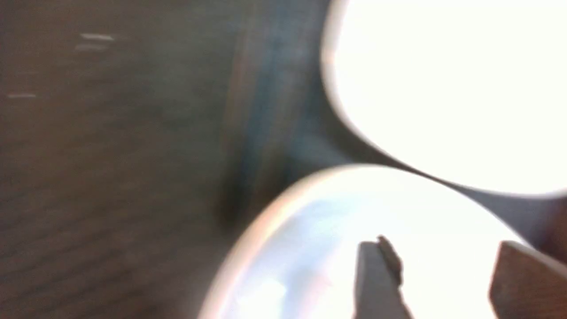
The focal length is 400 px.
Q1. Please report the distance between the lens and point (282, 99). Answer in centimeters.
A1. It's 18.5 centimeters away.

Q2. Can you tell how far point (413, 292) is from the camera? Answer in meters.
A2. About 0.191 meters.

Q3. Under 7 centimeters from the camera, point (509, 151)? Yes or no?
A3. no

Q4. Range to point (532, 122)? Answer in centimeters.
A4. It's 17.8 centimeters away.

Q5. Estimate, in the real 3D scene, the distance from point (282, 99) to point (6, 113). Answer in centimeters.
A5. ~12.7 centimeters

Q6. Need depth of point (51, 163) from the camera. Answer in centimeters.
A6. Somewhere near 18.8 centimeters.

